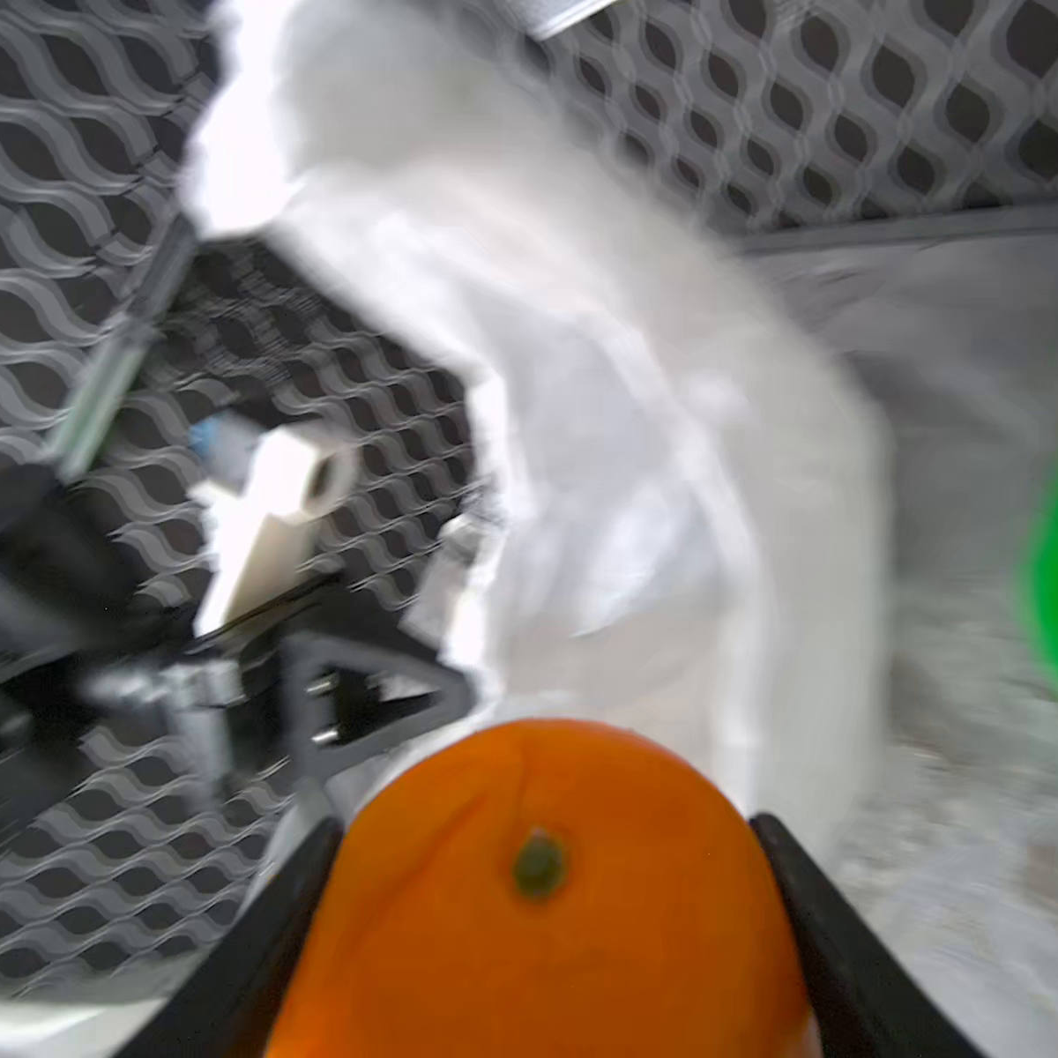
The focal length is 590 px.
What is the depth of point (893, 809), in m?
0.356
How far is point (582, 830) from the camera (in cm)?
7.5
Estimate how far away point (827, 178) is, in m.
0.526
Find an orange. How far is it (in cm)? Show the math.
Pixel: (546, 908)
Edges: (325, 889), (776, 889)
Size in pixels = 776 - 325 = 451 px
Physical size ~ 5.7 cm
Distance from the camera = focal length * physical size / size in pixels = 590 * 5.7 / 451 = 7.5 cm
